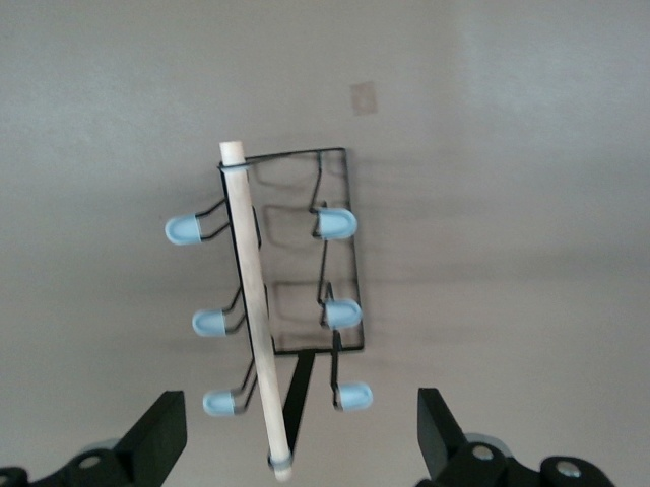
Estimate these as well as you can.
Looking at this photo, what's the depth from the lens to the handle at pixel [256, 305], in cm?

26.1 cm

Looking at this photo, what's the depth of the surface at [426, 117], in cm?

38.6 cm

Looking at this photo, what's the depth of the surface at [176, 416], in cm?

14.3 cm

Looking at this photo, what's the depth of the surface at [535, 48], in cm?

36.2 cm

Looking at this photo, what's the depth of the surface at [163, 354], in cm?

48.1 cm

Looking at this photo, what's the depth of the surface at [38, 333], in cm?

48.5 cm

